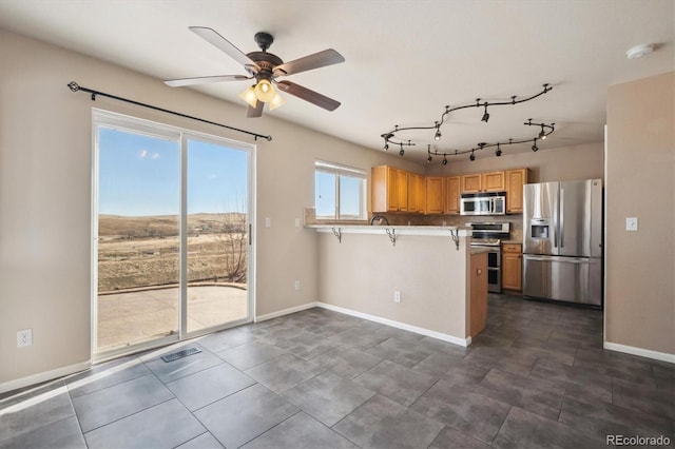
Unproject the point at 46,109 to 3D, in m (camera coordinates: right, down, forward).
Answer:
(-2.28, -0.91, 2.41)

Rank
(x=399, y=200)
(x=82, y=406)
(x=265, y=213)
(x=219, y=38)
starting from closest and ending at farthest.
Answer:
(x=219, y=38) < (x=82, y=406) < (x=265, y=213) < (x=399, y=200)

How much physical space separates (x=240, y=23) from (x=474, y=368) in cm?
322

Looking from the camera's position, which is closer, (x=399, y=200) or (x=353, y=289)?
(x=353, y=289)

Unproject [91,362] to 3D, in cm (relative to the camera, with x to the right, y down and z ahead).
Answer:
(-211, 118, 263)

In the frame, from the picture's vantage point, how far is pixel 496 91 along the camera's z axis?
319 cm

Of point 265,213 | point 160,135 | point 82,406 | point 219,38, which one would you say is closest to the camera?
point 219,38

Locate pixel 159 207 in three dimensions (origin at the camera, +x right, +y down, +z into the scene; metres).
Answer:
(-1.80, -0.18, 3.11)

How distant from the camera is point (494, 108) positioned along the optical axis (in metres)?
3.67

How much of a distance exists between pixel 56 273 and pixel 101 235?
0.45 metres

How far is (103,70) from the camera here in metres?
2.67

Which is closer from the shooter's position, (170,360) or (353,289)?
(170,360)

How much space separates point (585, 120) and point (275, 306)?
4.73 meters

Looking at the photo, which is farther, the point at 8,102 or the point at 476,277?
the point at 476,277

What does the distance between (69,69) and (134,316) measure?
87.8 inches

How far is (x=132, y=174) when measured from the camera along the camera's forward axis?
2.95 metres

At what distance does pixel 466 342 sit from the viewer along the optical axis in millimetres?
3092

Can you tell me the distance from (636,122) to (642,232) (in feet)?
3.37

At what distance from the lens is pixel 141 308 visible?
3.04 metres

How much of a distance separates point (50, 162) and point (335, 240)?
10.0ft

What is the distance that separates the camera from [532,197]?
199 inches

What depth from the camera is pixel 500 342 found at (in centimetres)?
321

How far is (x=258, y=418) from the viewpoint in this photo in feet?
6.33
